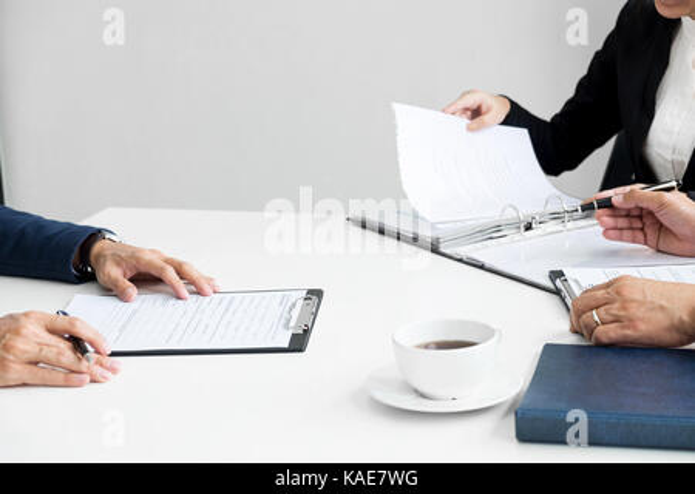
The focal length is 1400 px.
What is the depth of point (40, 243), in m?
1.895
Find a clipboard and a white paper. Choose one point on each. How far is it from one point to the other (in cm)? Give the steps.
Clipboard: pixel (294, 323), depth ≈ 163.9 cm
White paper: pixel (190, 321), depth ≈ 166.0 cm
Difference across the image ≈ 12.3 cm
Depth difference = 166.0 − 163.9 = 2.1 cm
Distance = √(difference across the image² + depth difference²) = √(12.3² + 2.1²) = 12.5 cm
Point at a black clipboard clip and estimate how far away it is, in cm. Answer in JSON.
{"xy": [303, 314], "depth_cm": 167.0}
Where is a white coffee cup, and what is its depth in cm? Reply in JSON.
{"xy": [447, 362], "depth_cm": 135.8}
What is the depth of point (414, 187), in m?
1.986
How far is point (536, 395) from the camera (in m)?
1.364
